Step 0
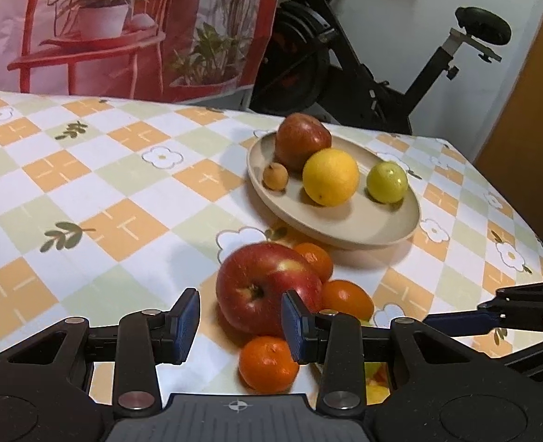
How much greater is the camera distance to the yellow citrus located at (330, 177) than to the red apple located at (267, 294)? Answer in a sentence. Depth difference is 12.0cm.
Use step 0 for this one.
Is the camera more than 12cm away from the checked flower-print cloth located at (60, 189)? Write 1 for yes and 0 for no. 1
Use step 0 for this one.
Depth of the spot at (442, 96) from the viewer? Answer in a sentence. It's roughly 131.4cm from the lens.
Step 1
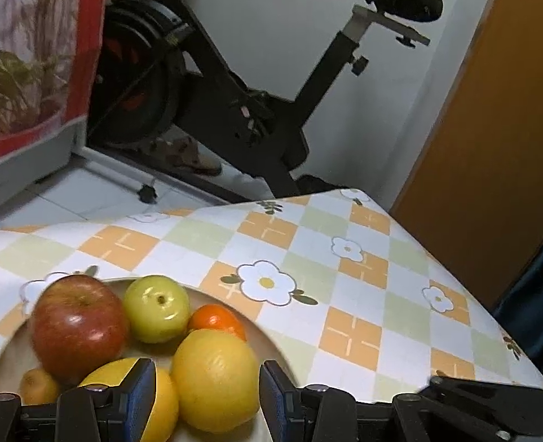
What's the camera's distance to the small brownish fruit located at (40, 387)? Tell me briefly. Roughly 20.1cm.
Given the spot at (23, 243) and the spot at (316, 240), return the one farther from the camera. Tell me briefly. The spot at (316, 240), by depth.
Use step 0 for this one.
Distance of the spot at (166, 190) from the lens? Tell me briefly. Around 32.0cm.
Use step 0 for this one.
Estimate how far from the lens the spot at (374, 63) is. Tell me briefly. 139.8cm, roughly.
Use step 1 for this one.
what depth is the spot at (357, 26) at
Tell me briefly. About 95.9cm.
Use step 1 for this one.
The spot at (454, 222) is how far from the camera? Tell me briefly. 80.2cm, roughly.
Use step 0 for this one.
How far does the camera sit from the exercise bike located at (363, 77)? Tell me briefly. Around 103.4cm.
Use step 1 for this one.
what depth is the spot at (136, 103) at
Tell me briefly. Looks like 120.9cm.
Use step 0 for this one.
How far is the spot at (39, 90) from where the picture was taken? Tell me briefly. About 64.1cm from the camera.
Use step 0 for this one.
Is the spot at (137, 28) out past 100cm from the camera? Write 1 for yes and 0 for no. 0
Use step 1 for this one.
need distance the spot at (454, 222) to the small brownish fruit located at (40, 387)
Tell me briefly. Somewhere around 79.1cm.
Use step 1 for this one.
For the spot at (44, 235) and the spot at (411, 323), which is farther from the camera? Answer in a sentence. The spot at (411, 323) is more distant.
